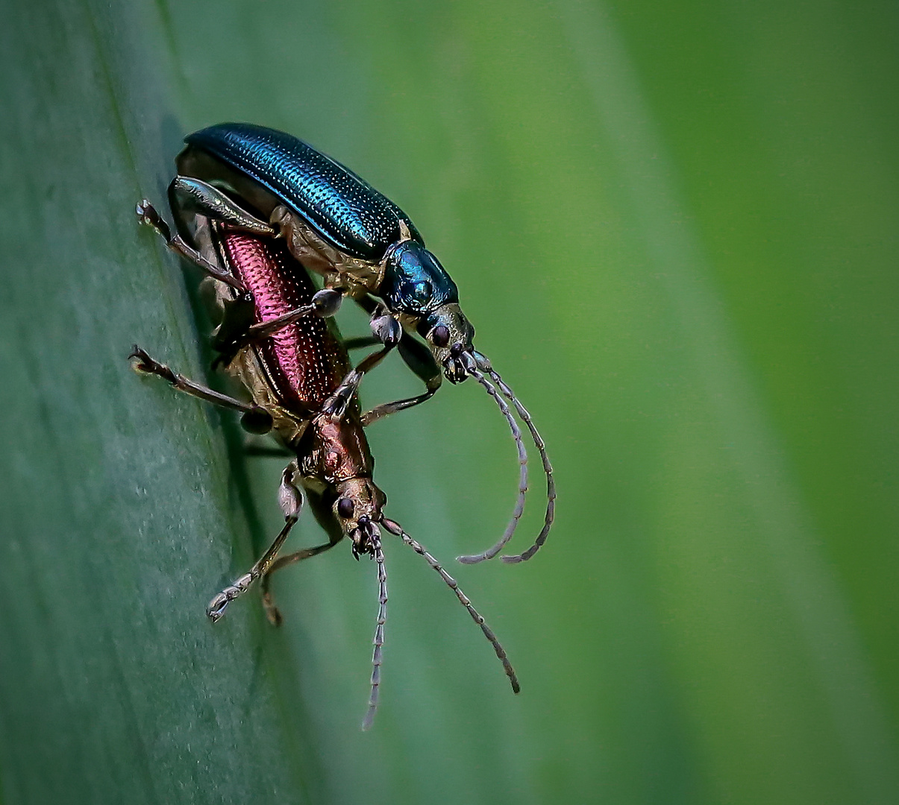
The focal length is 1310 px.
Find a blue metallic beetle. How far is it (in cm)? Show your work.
Pixel: (343, 259)
Edges: (192, 134), (552, 475)
Size in the image = √((552 − 192)² + (475 − 134)²) = 496 px
Physical size ≈ 1.1 cm
Distance = focal length × physical size ÷ size in the image = 1310 × 1.1 ÷ 496 = 2.9 cm
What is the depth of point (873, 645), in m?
0.03
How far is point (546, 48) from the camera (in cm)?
3.4
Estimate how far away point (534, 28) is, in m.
0.03
